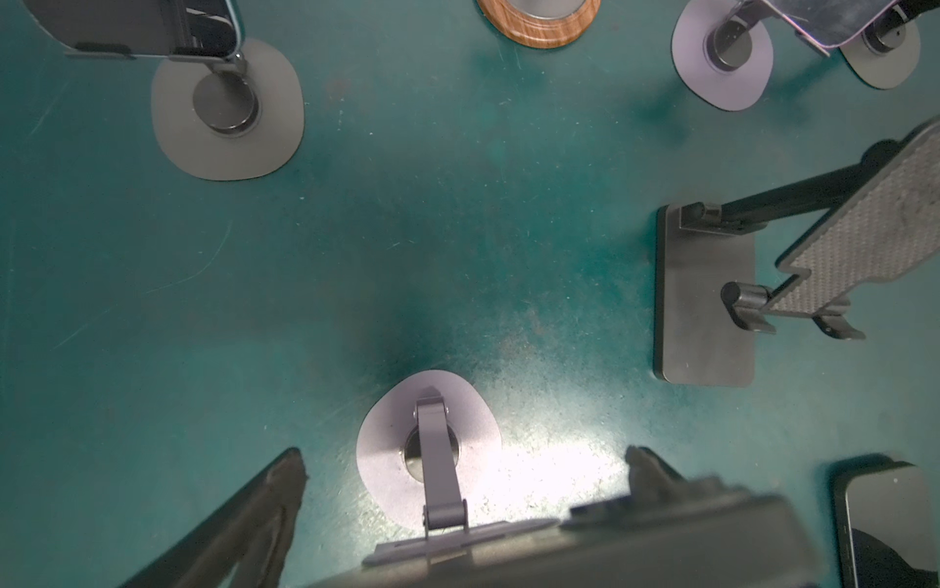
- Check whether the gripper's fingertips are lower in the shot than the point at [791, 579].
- No.
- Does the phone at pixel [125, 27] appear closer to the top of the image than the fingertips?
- Yes.
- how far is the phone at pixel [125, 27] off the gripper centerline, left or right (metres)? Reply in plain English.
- To line the gripper up with the phone at pixel [125, 27], it needs to move 0.132 m to the left.
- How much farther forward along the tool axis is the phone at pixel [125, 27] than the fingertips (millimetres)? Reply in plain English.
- The approach-axis offset between the TCP and the phone at pixel [125, 27] is 99 mm.
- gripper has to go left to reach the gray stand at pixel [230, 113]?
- Yes.
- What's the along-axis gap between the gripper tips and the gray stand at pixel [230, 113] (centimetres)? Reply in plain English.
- Moving straight along its axis, the tool tip reaches the level of the gray stand at pixel [230, 113] after 15.3 cm.
